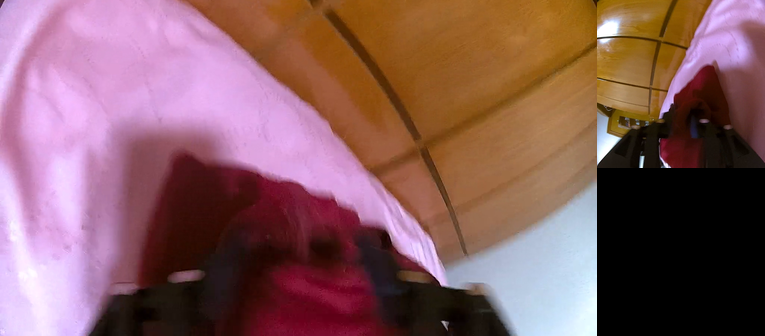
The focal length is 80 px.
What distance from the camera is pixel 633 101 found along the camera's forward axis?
72.4 centimetres

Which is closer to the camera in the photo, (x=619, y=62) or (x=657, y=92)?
(x=619, y=62)

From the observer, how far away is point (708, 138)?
0.182 feet

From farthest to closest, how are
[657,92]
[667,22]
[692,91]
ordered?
[657,92] → [667,22] → [692,91]

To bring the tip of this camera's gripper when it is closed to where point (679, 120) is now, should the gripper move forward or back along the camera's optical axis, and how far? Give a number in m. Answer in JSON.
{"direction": "back", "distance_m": 0.036}

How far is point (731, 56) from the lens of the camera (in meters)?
0.10

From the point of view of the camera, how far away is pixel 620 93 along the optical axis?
0.59 metres

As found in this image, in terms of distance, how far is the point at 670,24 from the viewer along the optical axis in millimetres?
267

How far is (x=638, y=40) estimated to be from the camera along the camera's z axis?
0.30m

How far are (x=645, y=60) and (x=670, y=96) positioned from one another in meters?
0.24

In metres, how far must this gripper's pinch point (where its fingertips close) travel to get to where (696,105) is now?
0.04

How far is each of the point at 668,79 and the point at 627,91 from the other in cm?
40.1

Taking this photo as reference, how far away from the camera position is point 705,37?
174 millimetres

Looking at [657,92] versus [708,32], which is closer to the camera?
[708,32]

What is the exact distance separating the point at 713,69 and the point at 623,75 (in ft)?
1.85

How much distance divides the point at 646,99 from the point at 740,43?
0.79 m

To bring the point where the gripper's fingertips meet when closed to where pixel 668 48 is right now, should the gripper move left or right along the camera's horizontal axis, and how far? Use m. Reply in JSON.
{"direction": "left", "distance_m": 0.067}

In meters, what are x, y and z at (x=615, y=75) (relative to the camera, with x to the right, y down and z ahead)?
(-0.477, -0.069, 0.427)

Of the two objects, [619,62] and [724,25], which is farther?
[619,62]

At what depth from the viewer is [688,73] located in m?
0.26

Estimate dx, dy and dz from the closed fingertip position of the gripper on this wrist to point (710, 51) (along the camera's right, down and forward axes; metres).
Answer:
(0.062, -0.112, 0.029)

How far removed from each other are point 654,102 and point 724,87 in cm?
76.4

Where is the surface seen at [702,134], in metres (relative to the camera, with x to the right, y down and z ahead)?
(0.021, 0.051, 0.066)

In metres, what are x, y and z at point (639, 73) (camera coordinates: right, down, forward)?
(-0.269, -0.067, 0.459)

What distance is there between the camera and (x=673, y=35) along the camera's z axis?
1.015ft

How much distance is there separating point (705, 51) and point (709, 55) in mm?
25

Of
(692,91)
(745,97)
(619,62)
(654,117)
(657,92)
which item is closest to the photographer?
(745,97)
